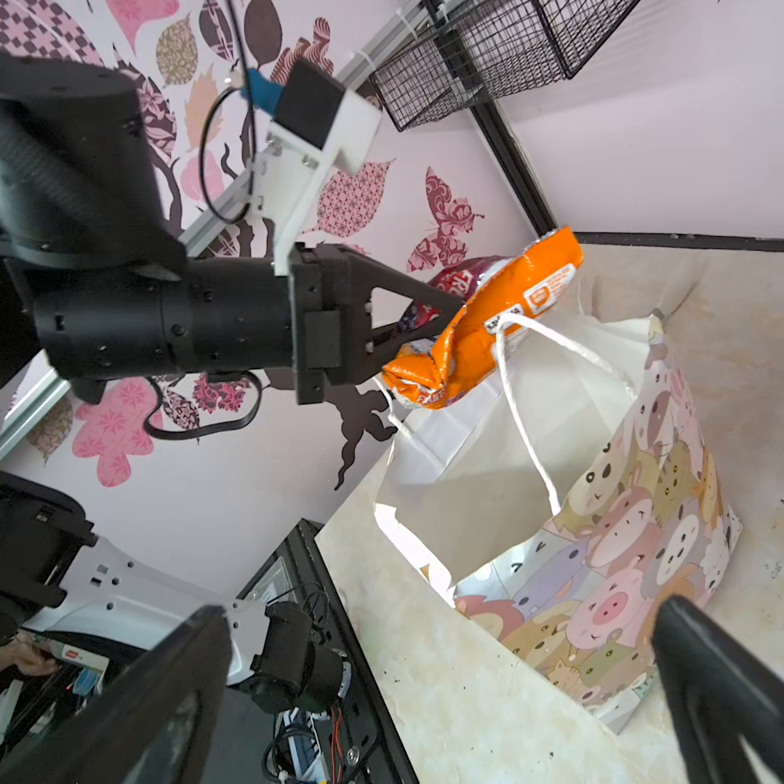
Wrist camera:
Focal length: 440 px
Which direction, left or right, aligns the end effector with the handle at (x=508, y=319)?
right

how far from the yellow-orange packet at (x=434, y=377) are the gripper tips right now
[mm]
145 mm

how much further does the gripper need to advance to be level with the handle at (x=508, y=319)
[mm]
150 mm

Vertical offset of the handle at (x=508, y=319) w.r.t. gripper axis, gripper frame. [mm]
9 mm up

